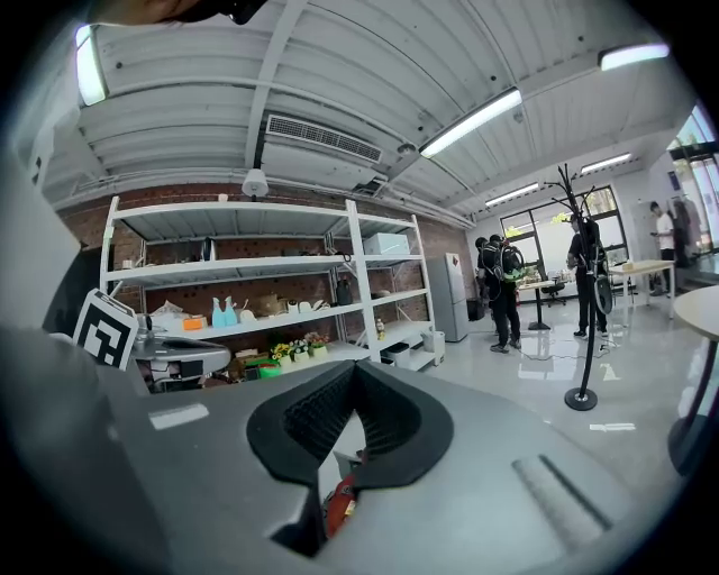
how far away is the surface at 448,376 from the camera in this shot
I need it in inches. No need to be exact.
62 in
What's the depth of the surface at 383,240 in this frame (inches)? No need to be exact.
66 in
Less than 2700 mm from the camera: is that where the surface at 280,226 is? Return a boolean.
True
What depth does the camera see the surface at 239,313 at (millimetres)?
1033 mm
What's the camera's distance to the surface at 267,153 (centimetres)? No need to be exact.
123 cm
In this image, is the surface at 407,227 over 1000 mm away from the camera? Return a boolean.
True
